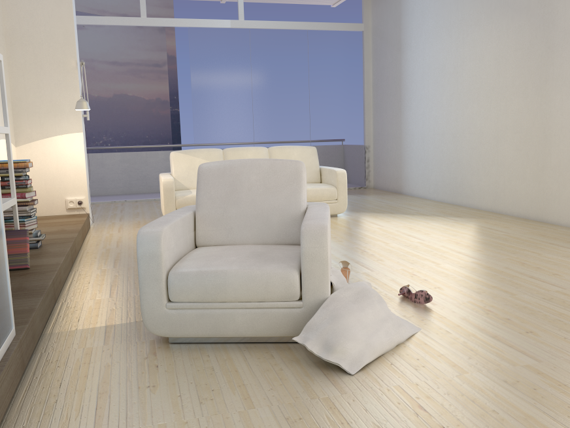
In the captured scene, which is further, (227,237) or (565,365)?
(227,237)

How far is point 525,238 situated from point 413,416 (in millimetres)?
3658

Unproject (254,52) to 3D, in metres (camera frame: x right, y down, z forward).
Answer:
(-0.50, -2.67, 9.61)

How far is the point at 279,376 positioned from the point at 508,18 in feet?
18.1

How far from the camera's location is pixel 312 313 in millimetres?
2728

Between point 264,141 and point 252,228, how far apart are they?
6.71m

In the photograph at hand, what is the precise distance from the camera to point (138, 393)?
2.30 meters

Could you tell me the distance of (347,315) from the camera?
2.59 metres

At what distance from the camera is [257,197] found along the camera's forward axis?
129 inches

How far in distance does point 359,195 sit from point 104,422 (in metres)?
7.54

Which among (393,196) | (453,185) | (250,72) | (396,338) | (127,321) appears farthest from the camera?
(250,72)

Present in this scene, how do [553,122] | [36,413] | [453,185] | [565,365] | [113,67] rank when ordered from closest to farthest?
1. [36,413]
2. [565,365]
3. [553,122]
4. [453,185]
5. [113,67]

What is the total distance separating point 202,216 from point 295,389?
1323mm

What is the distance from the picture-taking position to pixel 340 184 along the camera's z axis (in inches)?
272

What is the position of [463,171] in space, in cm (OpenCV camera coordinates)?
(233, -55, 751)

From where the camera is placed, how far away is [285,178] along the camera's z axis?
3301mm

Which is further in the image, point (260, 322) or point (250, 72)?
point (250, 72)

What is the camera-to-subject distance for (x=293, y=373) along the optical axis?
7.97 feet

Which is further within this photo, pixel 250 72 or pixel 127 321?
pixel 250 72

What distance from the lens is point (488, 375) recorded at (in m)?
2.33

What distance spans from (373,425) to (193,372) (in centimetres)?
87

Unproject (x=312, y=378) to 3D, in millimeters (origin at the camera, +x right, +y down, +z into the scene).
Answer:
(114, 674, 2370)

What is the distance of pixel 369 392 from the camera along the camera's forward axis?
2.22 m
